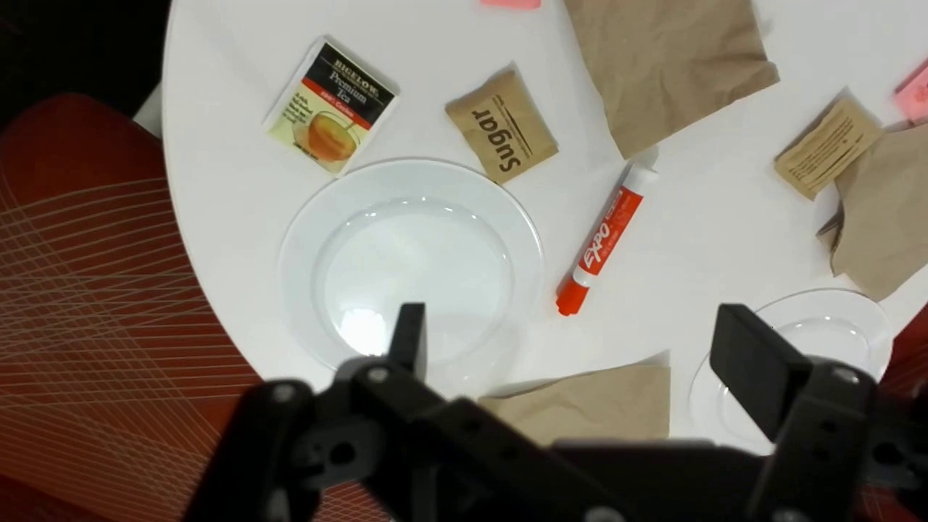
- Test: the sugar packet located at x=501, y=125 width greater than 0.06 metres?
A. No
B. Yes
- A
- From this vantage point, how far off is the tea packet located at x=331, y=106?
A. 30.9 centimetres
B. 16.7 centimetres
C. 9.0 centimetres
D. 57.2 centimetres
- A
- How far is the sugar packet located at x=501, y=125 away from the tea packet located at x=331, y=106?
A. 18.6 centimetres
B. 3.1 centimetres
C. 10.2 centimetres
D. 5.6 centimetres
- C
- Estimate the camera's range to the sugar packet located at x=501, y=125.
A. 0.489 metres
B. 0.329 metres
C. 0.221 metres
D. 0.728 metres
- B
